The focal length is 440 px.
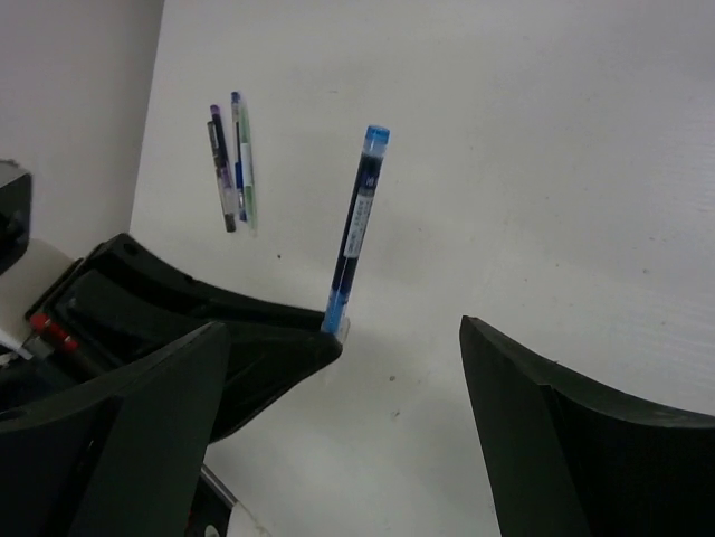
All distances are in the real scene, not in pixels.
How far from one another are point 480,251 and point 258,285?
0.24 metres

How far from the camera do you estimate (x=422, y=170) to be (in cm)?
32.5

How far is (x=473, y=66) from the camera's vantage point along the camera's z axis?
301mm

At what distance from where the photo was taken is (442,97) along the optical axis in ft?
1.04

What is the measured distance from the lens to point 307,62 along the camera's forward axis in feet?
1.36

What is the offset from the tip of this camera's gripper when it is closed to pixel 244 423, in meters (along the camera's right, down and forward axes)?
(-0.053, 0.058, 0.074)

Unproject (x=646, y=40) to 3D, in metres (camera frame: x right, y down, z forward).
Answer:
(0.154, -0.124, 0.234)

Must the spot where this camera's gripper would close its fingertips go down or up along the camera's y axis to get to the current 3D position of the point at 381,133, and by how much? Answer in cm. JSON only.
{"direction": "up", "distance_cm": 7.5}

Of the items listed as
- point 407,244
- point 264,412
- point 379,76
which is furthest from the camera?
point 264,412

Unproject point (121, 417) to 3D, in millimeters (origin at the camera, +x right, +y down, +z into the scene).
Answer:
(-45, 27, 82)

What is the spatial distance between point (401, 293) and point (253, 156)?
9.45 inches

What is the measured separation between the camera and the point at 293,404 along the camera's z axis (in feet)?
1.35

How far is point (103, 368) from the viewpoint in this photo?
0.18 metres

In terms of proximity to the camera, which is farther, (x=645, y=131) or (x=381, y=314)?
(x=381, y=314)

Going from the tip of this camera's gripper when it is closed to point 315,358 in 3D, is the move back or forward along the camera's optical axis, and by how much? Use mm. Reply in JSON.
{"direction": "forward", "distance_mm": 71}

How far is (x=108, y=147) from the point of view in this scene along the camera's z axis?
68.3cm

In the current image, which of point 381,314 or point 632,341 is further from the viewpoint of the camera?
point 381,314

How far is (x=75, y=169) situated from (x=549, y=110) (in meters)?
0.67

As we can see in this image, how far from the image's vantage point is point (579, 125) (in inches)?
10.03

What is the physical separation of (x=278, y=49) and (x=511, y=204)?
30.3 cm

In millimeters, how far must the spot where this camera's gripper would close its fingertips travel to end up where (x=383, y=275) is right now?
198

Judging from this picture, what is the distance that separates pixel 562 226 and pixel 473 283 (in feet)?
0.22

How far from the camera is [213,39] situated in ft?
1.74

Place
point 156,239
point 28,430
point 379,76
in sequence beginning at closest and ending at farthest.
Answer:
point 28,430
point 379,76
point 156,239

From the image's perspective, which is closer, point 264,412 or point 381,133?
point 381,133

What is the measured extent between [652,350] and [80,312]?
0.884ft

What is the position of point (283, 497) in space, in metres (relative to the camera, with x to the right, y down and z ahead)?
(-0.072, 0.213, 0.415)
